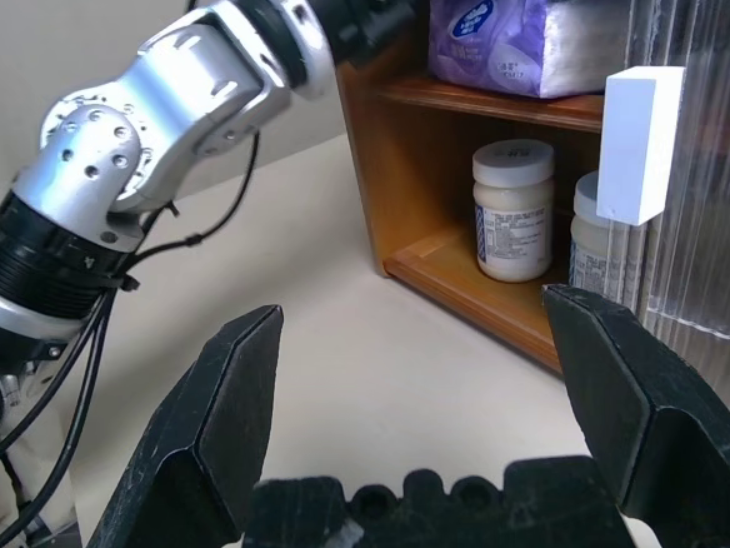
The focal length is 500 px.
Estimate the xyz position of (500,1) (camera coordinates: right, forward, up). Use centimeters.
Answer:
(6.4, 23.1, 12.9)

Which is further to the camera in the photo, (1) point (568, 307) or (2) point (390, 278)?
(2) point (390, 278)

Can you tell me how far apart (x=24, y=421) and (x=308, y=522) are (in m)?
0.23

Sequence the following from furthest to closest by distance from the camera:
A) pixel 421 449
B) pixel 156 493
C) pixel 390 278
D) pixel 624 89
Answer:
pixel 390 278 → pixel 421 449 → pixel 624 89 → pixel 156 493

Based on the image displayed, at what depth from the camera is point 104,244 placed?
220 mm

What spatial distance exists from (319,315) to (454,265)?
0.381 feet

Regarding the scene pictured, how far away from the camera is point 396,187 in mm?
392

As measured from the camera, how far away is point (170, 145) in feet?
0.70

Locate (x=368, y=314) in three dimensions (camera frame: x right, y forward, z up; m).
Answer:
(0.003, 0.385, -0.032)

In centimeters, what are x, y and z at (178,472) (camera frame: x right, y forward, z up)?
(-2.6, 6.6, -2.7)

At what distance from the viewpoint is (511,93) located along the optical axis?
24.8cm

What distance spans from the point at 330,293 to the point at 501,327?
151 mm

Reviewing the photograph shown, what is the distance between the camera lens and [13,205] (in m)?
0.21

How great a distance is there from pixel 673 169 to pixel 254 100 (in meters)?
0.17

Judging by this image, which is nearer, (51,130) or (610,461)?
(610,461)

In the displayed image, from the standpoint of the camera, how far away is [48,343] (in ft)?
0.74

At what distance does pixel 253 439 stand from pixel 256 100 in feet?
0.58

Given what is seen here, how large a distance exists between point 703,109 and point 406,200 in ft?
0.83

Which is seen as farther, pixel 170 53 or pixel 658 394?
pixel 170 53

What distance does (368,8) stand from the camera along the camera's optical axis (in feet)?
0.72

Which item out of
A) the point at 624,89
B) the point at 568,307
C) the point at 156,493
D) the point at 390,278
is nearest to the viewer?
the point at 156,493

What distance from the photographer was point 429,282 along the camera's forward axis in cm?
38.0

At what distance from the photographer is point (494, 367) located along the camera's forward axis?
31.8 centimetres
